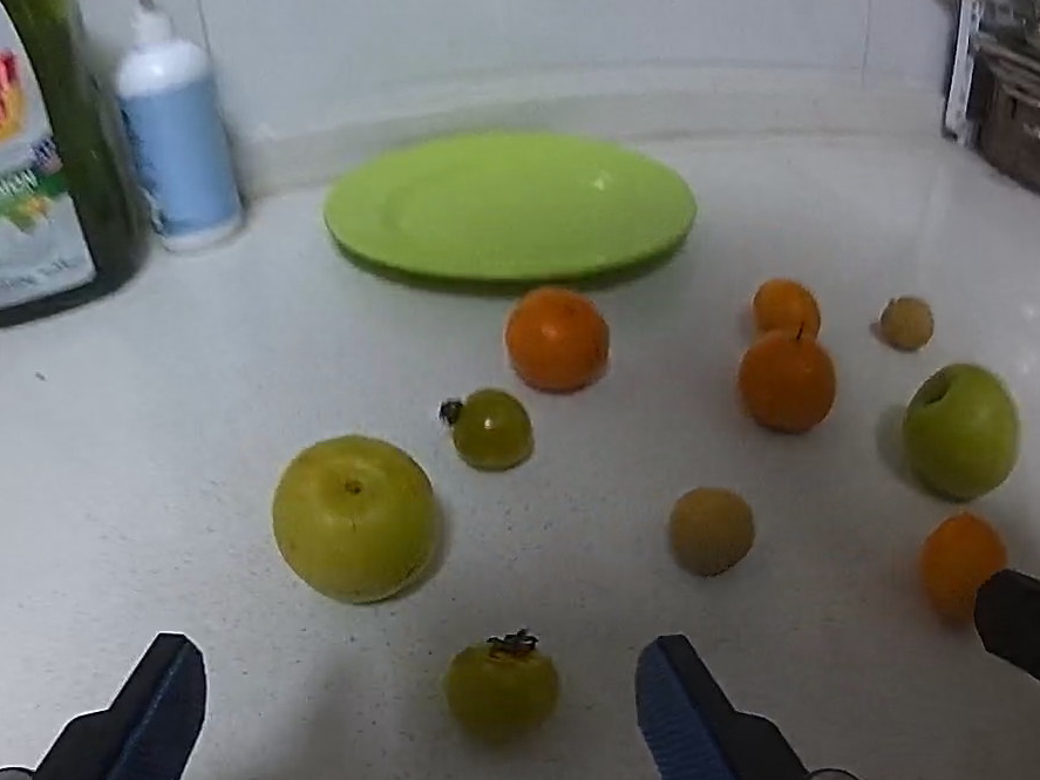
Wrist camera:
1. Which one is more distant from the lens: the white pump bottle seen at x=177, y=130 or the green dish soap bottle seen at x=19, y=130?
white pump bottle
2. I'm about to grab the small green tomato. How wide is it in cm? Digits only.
2.9
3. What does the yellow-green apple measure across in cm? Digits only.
4.7
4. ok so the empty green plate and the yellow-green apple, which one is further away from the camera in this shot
empty green plate
